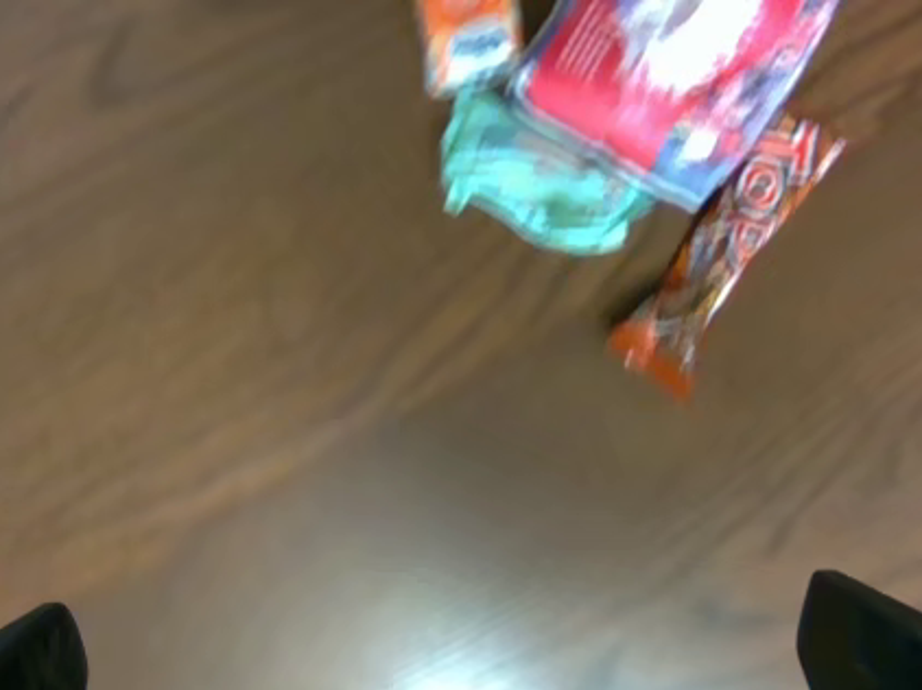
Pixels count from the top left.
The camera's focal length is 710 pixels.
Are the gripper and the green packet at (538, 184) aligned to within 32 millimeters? no
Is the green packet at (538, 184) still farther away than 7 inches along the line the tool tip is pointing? yes
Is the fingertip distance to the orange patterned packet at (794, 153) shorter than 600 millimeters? yes
